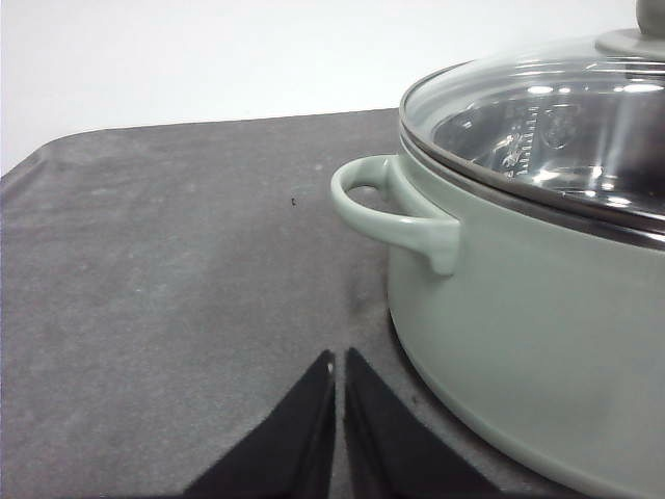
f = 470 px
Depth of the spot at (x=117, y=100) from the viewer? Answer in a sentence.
I'd estimate 68.2cm.
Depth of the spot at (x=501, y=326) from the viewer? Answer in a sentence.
I'd estimate 17.9cm.
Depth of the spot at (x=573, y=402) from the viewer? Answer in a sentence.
I'd estimate 17.1cm.
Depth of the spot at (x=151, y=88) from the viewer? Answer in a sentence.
I'd estimate 67.9cm.
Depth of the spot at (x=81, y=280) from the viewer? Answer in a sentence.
I'd estimate 38.2cm.
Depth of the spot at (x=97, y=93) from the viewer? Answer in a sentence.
I'd estimate 67.5cm.
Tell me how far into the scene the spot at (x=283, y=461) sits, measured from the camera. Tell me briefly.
Estimated at 7.7cm.
